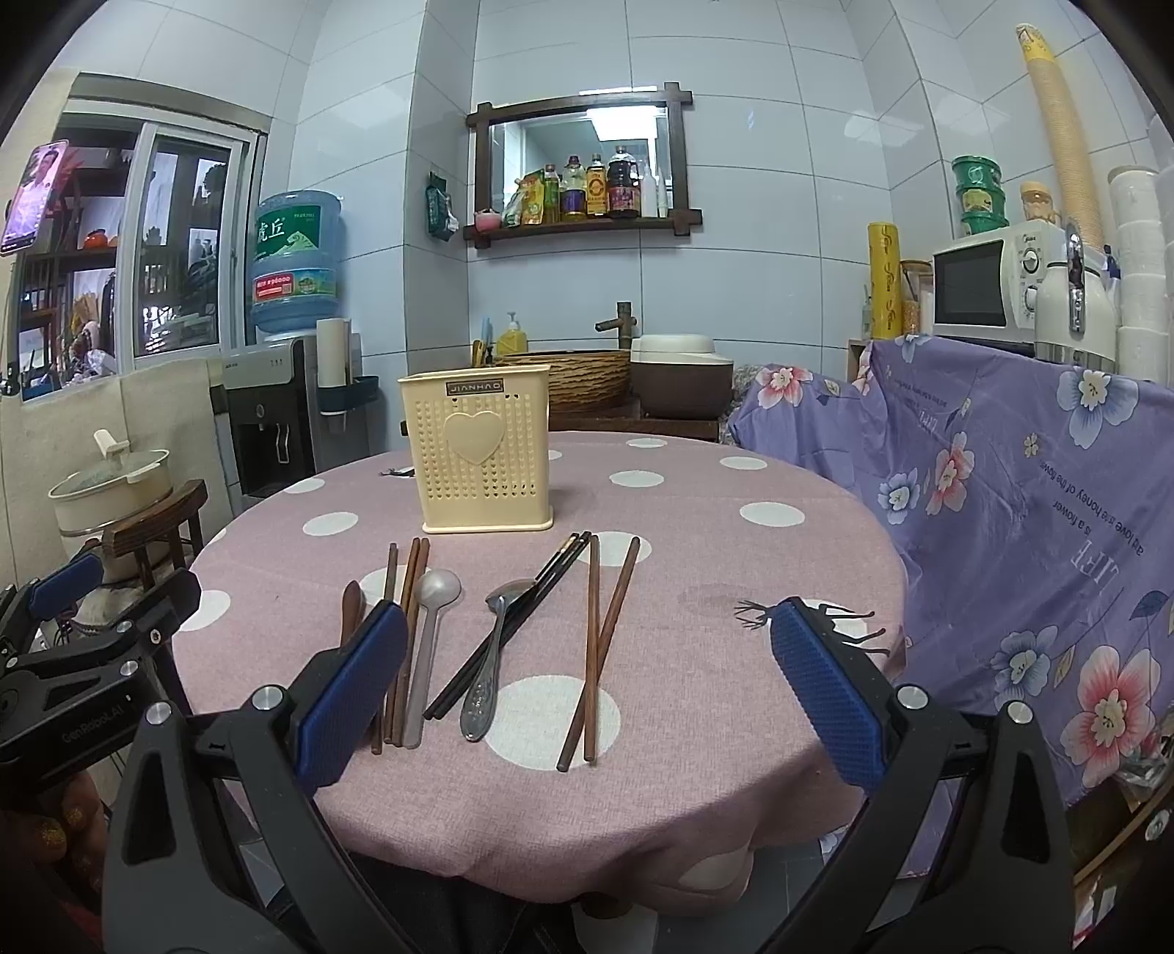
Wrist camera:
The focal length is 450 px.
Determine whether the cream perforated utensil holder at (485, 456) is wider than 7 centimetres.
Yes.
Which sits in front relative to the camera, the pale translucent spoon at (430, 632) or the cream perforated utensil holder at (485, 456)? Reply in plain English.
The closer one is the pale translucent spoon.
Who is nearer to the camera, the metal spoon at (492, 654) or the round counter at (793, 558)? Reply in plain English.
The metal spoon, by the look of it.
